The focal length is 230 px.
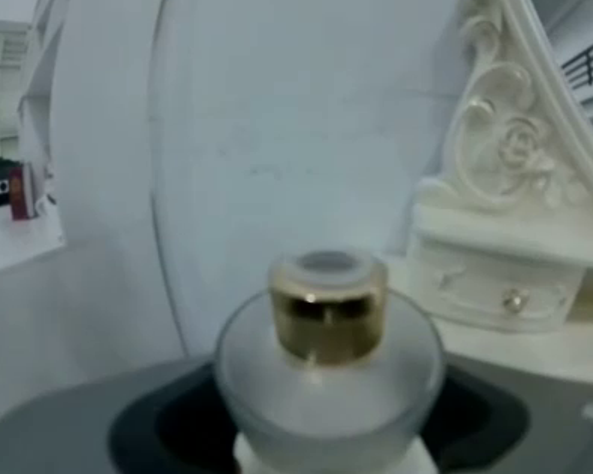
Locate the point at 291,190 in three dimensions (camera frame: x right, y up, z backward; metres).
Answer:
(-0.010, 0.083, -0.400)

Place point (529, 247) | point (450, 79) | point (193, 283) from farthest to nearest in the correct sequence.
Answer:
point (193, 283), point (450, 79), point (529, 247)

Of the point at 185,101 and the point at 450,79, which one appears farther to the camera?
the point at 185,101

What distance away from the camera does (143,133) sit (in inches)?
20.16

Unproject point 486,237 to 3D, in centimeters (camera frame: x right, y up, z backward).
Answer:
(16.2, 0.0, -15.6)

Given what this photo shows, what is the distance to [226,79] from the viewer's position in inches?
15.66

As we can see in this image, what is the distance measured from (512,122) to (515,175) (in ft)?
0.21

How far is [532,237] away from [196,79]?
2.079ft

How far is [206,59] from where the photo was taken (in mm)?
405

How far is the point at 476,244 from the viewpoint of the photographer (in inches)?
5.93

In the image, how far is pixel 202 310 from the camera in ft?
2.02

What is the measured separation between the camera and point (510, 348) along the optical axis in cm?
13.8

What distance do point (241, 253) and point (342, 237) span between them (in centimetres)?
22.8

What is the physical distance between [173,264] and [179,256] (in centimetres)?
4.6

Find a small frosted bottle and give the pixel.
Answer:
(325, 402)

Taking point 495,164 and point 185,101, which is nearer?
point 495,164

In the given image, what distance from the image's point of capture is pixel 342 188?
360 mm

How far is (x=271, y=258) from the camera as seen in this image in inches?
18.04
